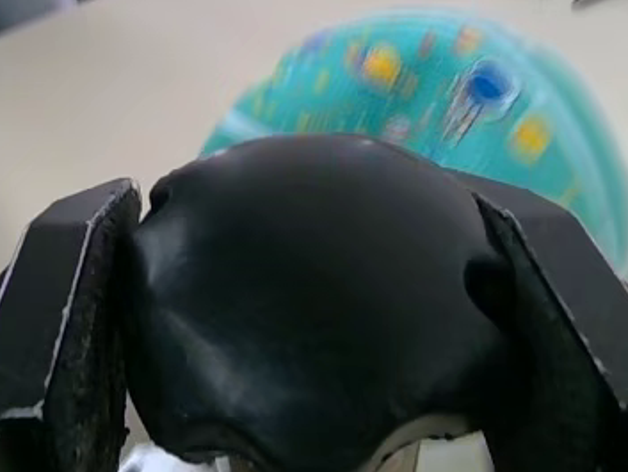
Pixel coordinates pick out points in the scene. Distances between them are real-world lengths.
Measured point to point, pixel (185, 455) and pixel (283, 196) are 1.1 inches apart.
The distance between the lens and pixel (241, 437) is 2.5 inches.
Looking through the camera, pixel (559, 296) is about 2.7 inches away.
The image puts pixel (534, 312) at a depth of 2.9 inches.
